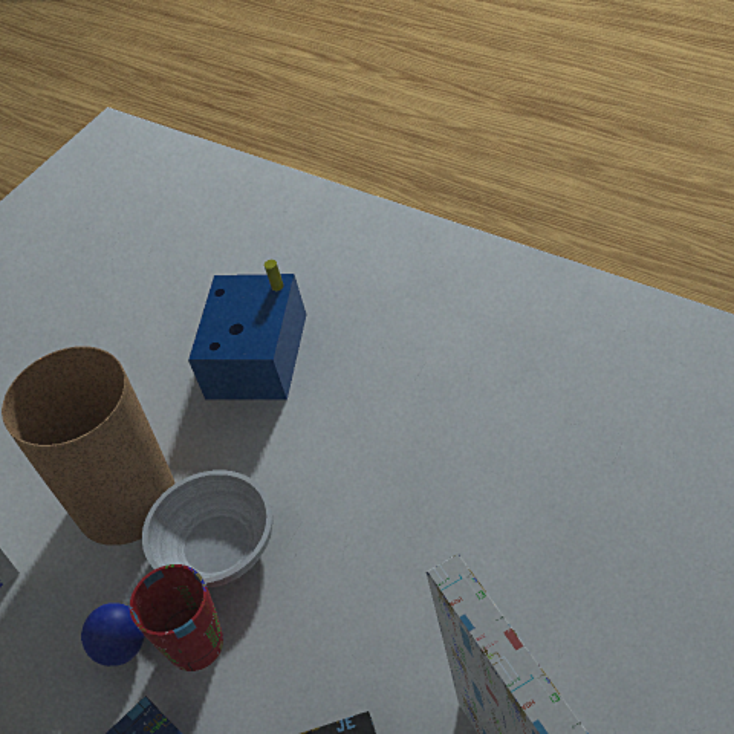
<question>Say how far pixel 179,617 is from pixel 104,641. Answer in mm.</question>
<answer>53 mm</answer>
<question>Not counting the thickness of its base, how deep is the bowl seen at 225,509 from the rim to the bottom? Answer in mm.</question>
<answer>25 mm</answer>
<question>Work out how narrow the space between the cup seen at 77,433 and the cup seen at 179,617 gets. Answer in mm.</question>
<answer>72 mm</answer>
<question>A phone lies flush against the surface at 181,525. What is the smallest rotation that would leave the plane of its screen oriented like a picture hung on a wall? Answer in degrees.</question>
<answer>54 degrees</answer>
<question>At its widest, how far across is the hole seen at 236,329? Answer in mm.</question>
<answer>12 mm</answer>
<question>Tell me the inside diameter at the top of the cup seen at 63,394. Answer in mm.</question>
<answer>80 mm</answer>
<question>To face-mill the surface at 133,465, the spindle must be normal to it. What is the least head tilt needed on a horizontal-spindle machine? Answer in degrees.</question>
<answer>2 degrees</answer>
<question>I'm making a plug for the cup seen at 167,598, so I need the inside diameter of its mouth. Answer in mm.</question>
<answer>45 mm</answer>
